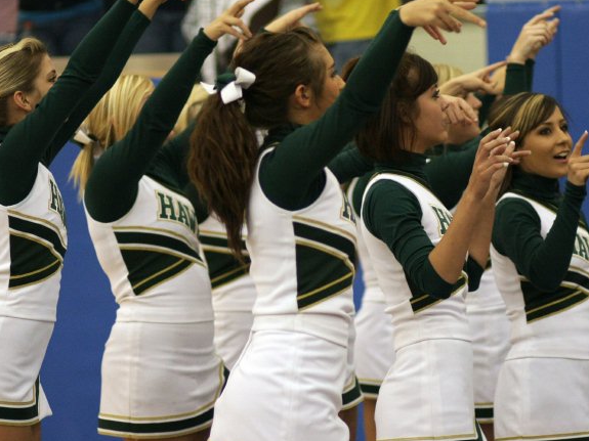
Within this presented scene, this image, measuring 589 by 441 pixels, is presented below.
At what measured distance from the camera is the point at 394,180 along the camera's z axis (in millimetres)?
5906

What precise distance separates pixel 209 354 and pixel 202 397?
0.17 m

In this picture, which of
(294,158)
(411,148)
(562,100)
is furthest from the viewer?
(562,100)

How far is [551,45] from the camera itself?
35.5 ft

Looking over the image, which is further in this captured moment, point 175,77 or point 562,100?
point 562,100

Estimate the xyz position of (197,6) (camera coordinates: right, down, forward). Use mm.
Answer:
(-421, -926, 11074)

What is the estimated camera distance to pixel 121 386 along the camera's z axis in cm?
693

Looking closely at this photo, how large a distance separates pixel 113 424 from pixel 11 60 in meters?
1.01

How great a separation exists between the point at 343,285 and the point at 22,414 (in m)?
1.30

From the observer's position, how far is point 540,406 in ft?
20.8

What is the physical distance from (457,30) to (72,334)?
646cm

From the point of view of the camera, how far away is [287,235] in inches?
209

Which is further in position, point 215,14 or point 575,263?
point 215,14

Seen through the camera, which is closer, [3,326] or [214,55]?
[3,326]

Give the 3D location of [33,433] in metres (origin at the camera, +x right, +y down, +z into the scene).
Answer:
(-0.66, 0.54, 6.50)

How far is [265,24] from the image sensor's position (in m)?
10.9

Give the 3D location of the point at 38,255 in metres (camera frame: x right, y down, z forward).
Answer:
(-0.65, 0.09, 6.52)

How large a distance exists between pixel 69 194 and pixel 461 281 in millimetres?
5249

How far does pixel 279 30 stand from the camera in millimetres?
6171

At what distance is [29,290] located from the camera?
6.51 metres

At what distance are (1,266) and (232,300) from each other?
170 centimetres

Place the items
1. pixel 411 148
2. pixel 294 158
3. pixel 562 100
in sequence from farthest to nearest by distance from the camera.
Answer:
pixel 562 100 > pixel 411 148 > pixel 294 158

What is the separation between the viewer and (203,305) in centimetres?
711
